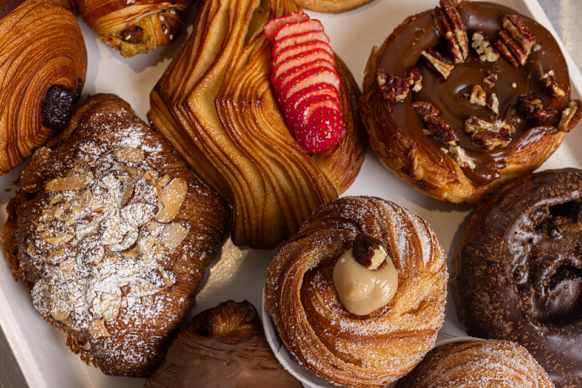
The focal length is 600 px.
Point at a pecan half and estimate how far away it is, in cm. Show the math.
Location: (488, 131)
Opposite edges: (465, 125), (510, 137)
Size in the image = sqrt((510 - 465)^2 + (137 - 125)^2) = 47 px
True size ≈ 2.3 cm
Depth = focal length * true size / size in the image = 600 * 2.3 / 47 = 29.4 cm
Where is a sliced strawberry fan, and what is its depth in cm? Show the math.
Location: (305, 81)
Opposite edges: (290, 14), (322, 150)
Size in the image = sqrt((322 - 290)^2 + (150 - 14)^2) = 140 px
True size ≈ 6.9 cm
Depth = focal length * true size / size in the image = 600 * 6.9 / 140 = 29.6 cm
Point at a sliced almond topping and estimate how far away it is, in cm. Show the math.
Location: (171, 200)
Opposite edges: (161, 222), (181, 178)
Size in the image = sqrt((181 - 161)^2 + (222 - 178)^2) = 48 px
True size ≈ 2.4 cm
Depth = focal length * true size / size in the image = 600 * 2.4 / 48 = 30.0 cm
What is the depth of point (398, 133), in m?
0.295
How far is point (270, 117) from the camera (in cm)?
30.5
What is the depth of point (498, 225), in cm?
29.8
